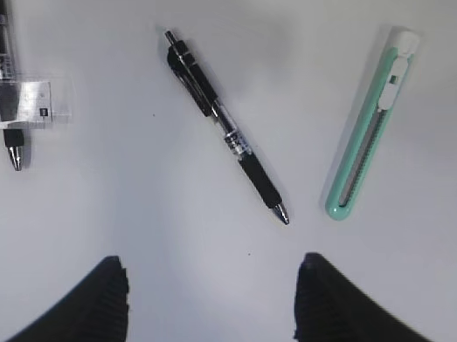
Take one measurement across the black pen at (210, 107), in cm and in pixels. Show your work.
Physical span: about 14.4 cm
Opposite edges: (165, 35), (282, 221)
Apparent span = sqrt((282 - 165)^2 + (221 - 35)^2) = 220 px
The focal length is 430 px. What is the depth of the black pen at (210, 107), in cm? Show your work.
Depth = focal length * physical span / apparent span = 430 * 14.4 / 220 = 28.1 cm
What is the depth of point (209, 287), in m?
0.30
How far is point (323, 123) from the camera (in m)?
0.29
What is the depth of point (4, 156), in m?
0.28
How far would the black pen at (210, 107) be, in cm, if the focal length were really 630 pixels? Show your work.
Depth = focal length * physical span / apparent span = 630 * 14.4 / 220 = 41.2 cm
